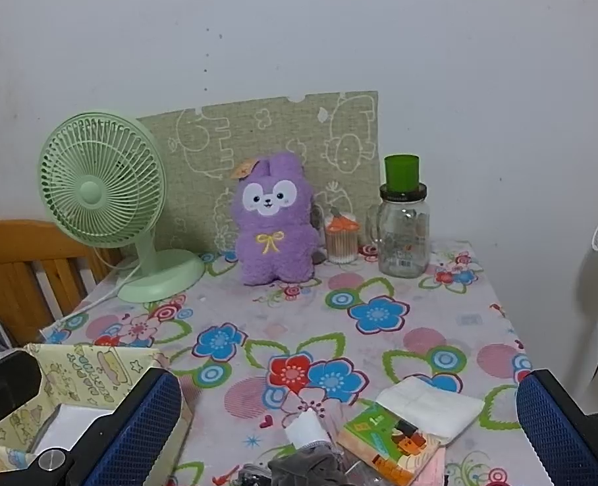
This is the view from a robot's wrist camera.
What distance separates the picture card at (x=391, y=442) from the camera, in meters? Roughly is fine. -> It's roughly 0.29 m from the lens.
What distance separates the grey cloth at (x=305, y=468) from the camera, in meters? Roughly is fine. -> It's roughly 0.26 m from the lens.
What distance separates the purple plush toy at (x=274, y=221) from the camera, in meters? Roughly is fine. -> It's roughly 0.64 m from the lens.
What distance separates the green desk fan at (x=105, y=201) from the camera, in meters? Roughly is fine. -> It's roughly 0.54 m from the lens.
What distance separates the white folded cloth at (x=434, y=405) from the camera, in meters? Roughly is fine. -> It's roughly 0.34 m from the lens.
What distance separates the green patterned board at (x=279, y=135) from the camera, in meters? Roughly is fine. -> It's roughly 0.71 m from the lens.
